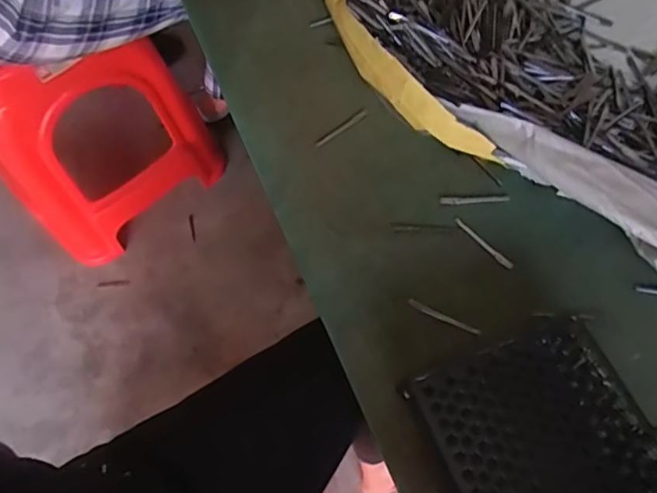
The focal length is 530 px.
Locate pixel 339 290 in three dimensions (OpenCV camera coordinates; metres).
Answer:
(0.010, 0.039, 0.482)

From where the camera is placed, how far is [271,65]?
59.7 cm

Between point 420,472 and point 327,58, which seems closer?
point 420,472

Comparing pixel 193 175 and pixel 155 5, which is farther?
pixel 193 175

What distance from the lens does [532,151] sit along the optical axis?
495 millimetres

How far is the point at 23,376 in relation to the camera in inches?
42.25

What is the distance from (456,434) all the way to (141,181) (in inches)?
34.74

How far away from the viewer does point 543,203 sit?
511 millimetres

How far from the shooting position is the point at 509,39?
57.2 centimetres

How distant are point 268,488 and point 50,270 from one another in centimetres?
85.8

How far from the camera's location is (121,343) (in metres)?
1.098

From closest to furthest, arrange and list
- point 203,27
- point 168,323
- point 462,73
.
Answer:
point 462,73
point 203,27
point 168,323

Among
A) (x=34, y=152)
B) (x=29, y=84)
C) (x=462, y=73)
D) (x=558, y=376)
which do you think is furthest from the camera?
(x=34, y=152)

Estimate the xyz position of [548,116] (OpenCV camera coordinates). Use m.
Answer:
(0.214, -0.126, 0.519)

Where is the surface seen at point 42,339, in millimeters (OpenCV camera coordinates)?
(-587, 191, 1100)

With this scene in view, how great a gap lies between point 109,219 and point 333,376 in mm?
702

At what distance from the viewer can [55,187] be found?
974 millimetres

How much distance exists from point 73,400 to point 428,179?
88.8 centimetres

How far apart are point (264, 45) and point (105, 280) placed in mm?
732

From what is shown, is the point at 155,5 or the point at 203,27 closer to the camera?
the point at 203,27

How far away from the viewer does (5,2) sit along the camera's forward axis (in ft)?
2.297

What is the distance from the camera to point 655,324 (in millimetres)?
463

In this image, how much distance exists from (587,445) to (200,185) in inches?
39.71
